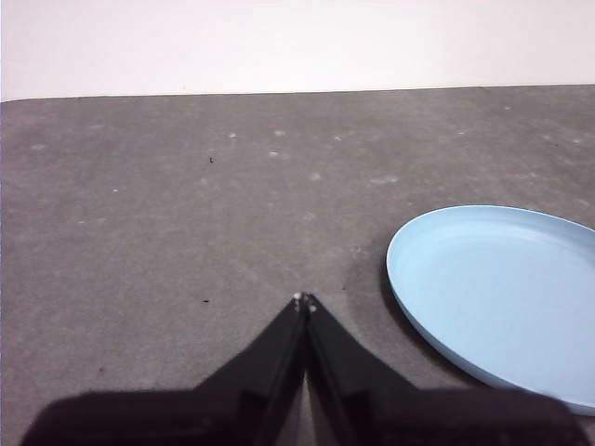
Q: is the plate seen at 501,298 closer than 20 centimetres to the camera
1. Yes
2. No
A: 2.
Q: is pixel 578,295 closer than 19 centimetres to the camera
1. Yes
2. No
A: 2.
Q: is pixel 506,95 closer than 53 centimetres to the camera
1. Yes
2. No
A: 2.
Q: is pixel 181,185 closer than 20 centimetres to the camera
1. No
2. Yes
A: 1.
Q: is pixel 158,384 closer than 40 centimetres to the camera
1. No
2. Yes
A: 2.
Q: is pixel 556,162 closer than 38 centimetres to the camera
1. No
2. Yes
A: 1.
